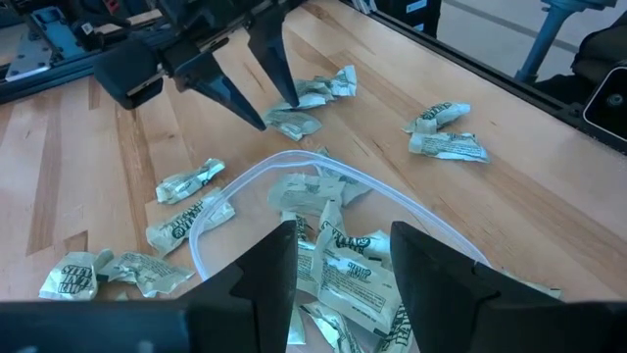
The distance between the lens and point <389, 200> is 22 cm.
Point <212, 208> appears at a camera distance of 23 cm.
The estimated distance from point <558, 175> to point <212, 208> is 24 cm.
Point <201, 157> sits 27 cm from the camera.
The distance between the lens and point <309, 308> is 16 cm.
